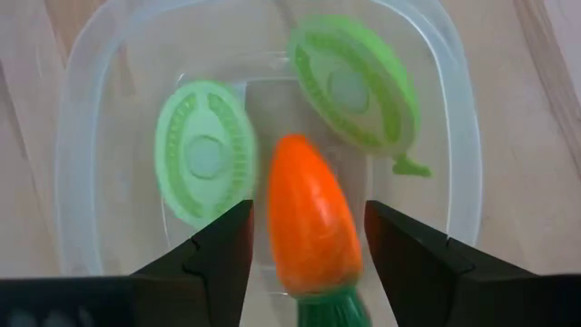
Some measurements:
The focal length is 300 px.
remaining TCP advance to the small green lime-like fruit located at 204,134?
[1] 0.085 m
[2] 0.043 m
[2] 0.043 m
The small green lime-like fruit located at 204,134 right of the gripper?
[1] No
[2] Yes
[1] No
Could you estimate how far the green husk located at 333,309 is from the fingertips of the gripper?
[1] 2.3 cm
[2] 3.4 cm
[2] 3.4 cm
